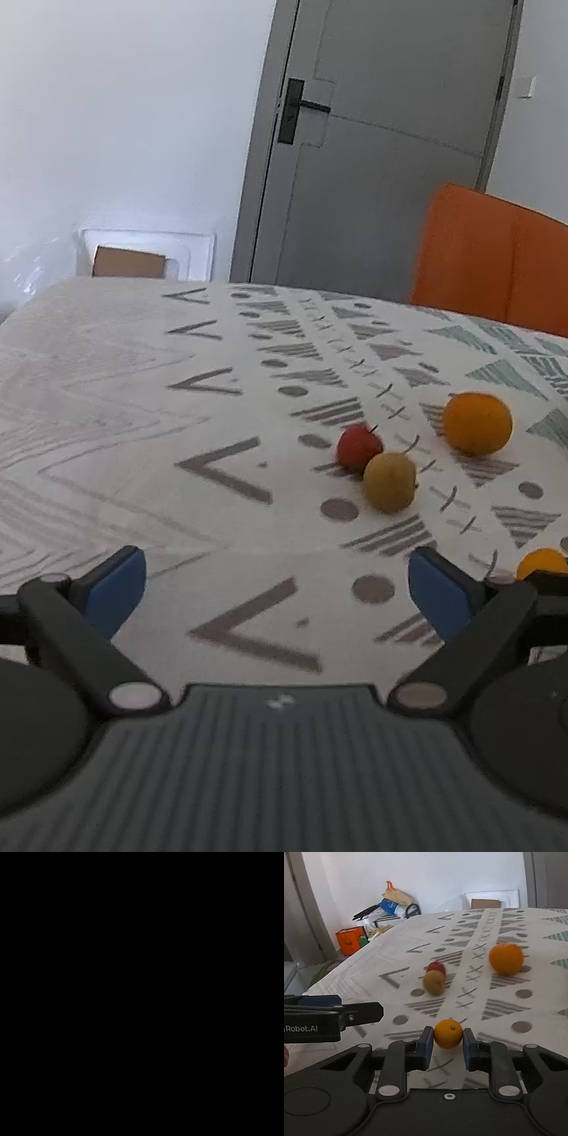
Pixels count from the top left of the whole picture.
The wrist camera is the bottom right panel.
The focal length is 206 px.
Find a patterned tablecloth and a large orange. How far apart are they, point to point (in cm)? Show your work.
Patterned tablecloth: at (470, 933), depth ≈ 36.2 cm
Large orange: at (506, 959), depth ≈ 22.7 cm
Offset in the image plane ≈ 6.8 cm
Depth offset = 36.2 − 22.7 = 13.5 cm
Total distance = √(offset in the image plane² + depth offset²) = √(6.8² + 13.5²) = 15.1 cm
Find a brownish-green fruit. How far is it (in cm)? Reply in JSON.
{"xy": [433, 982], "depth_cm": 22.8}
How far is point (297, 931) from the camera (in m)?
2.169
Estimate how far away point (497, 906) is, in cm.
154.6
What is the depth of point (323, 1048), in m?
0.191
